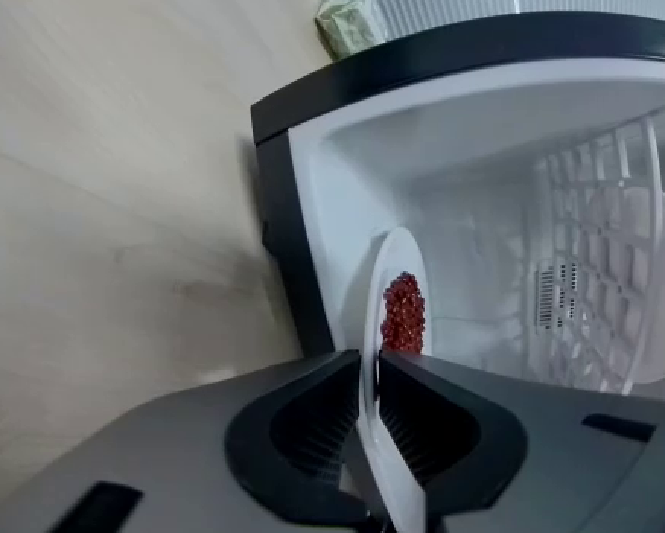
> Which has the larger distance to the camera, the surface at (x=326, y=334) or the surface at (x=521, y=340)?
The surface at (x=521, y=340)
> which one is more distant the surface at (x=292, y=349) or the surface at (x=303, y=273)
The surface at (x=292, y=349)
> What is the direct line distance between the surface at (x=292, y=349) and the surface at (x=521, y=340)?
About 11.6 inches
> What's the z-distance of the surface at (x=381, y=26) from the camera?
About 8.4 inches
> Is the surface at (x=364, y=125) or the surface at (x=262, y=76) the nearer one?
The surface at (x=364, y=125)
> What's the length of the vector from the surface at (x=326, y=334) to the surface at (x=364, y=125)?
About 3.8 inches
